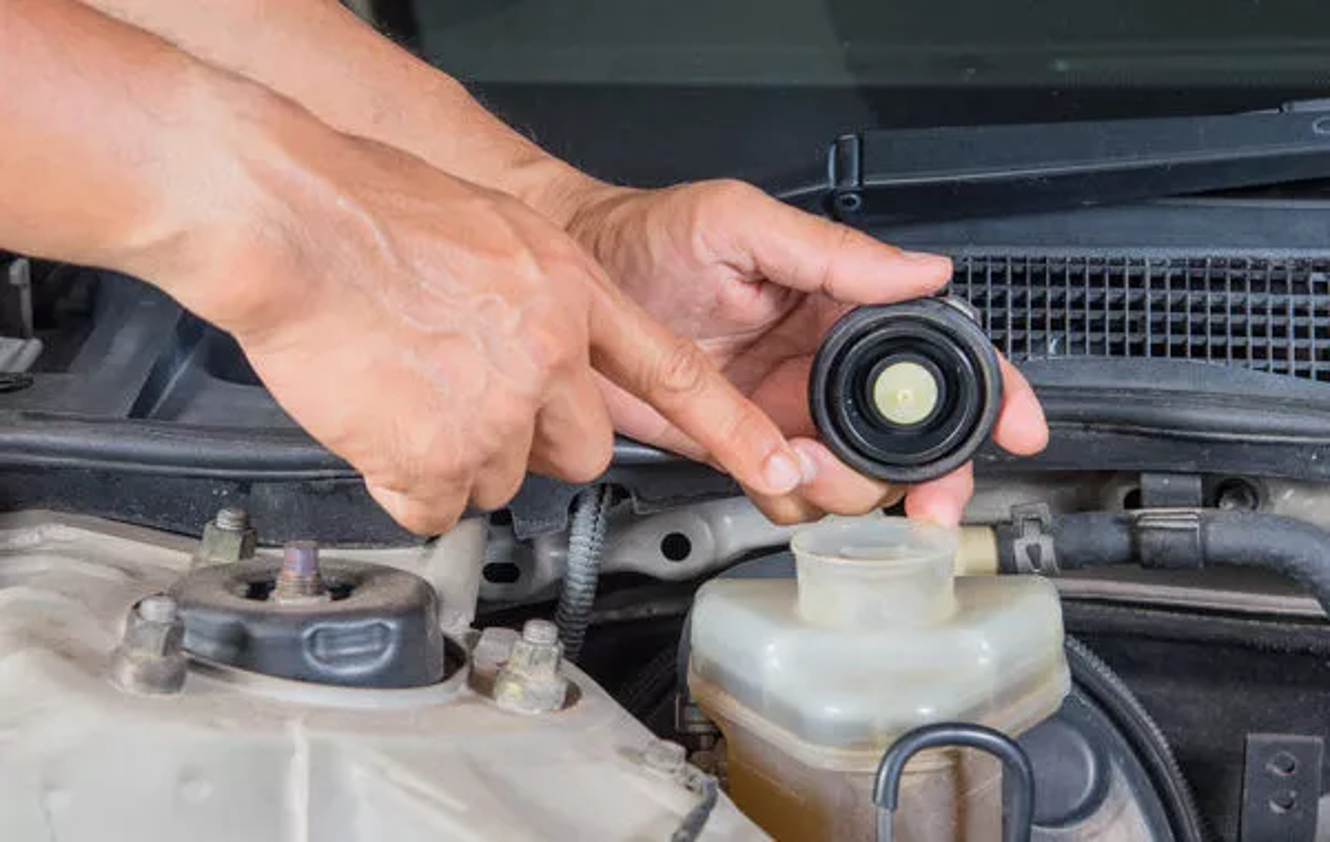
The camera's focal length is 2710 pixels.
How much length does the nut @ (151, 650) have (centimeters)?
2.5 cm
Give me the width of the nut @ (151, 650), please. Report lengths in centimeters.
1.6 cm
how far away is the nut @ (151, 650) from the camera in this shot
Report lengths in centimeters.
68.0 cm
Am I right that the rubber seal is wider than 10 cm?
Nope
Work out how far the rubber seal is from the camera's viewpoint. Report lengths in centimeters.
77.2 cm
